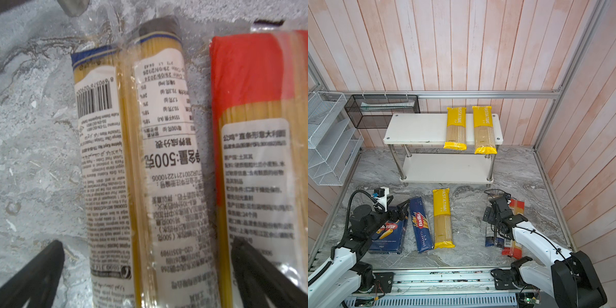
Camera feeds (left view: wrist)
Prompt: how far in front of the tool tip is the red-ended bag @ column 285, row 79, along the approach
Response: I'd say 1.6 inches.

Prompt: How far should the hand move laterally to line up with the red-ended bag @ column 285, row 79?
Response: It's 3.1 inches right.

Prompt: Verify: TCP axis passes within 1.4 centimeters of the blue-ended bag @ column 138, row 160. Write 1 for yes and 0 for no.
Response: 0

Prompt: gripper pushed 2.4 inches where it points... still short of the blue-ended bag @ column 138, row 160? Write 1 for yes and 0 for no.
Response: 0

